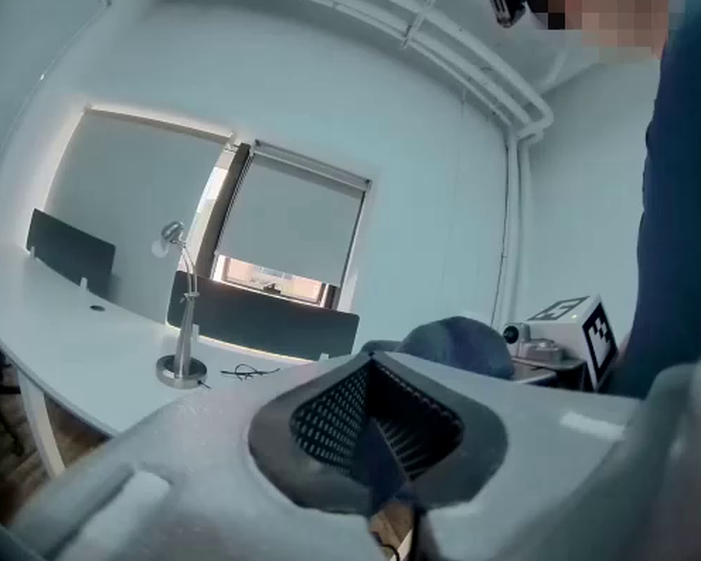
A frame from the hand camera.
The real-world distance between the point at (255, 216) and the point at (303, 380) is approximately 116 cm.
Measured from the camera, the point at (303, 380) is 9 cm away.
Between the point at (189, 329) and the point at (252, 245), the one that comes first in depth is the point at (189, 329).
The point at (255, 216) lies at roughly 107 cm from the camera.
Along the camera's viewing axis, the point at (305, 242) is 114 cm out.
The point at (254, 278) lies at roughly 140 cm from the camera.
